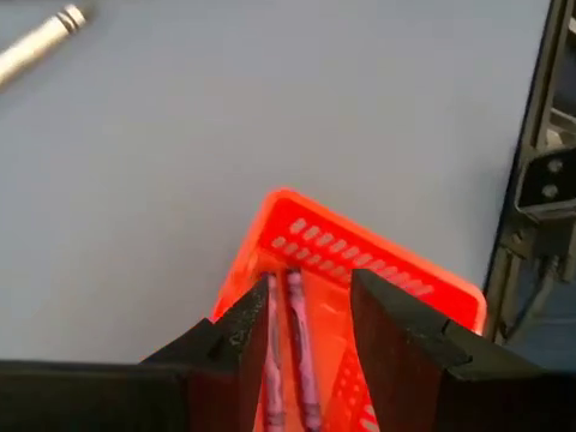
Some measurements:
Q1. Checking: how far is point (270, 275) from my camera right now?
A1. 20.4 cm.

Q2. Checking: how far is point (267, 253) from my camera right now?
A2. 20.8 cm.

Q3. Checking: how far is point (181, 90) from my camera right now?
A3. 21.7 cm.

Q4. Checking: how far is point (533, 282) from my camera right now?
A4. 24.4 cm.

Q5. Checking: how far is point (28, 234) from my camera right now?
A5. 17.7 cm.

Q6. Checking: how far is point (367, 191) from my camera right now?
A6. 24.3 cm.

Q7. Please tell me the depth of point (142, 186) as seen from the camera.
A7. 19.9 cm.

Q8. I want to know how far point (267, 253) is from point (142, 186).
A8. 7.4 cm.

